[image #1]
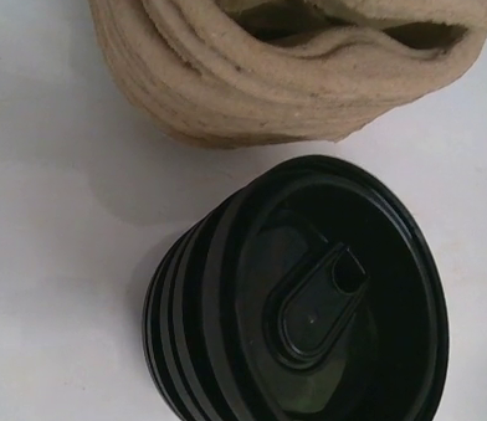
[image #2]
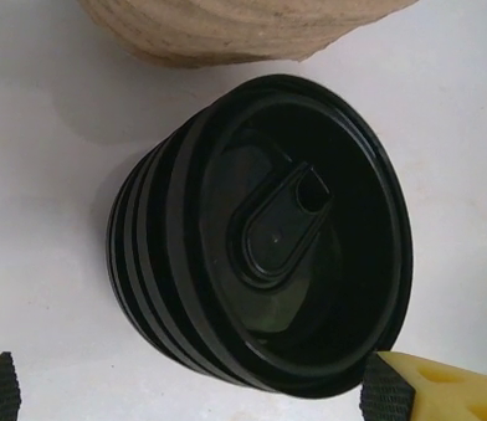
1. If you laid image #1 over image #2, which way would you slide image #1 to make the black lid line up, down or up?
Up.
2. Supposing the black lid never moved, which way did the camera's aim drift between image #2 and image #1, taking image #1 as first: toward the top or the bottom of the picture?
The bottom.
